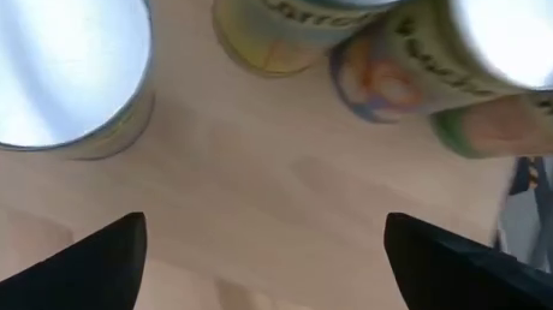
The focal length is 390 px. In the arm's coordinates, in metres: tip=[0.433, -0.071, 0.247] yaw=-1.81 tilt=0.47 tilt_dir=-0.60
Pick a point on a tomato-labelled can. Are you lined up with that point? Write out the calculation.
Tomato-labelled can: at (495, 36)
Going straight down, the gripper lands at: (217, 207)
Gap right in the image ≈ 0.090 m
Gap up in the image ≈ 0.067 m
Image right, in the arm's axes = (cos(yaw), sin(yaw)) = (cos(-1.81), sin(-1.81)) = (-0.237, -0.972)
Image up, in the arm's axes = (-sin(yaw), cos(yaw)) = (0.972, -0.237)
Move = gap right × image right + gap up × image up = 0.090 × (-0.237, -0.972) + 0.067 × (0.972, -0.237) = (0.044, -0.103) m
New position = tip + move = (0.433, -0.071) + (0.044, -0.103) = (0.477, -0.174) m
Length of the move = √(0.044² + (-0.103)²) = 0.112 m
Lined up (within 0.02 m)? 0.112 ≥ 0.02, so no
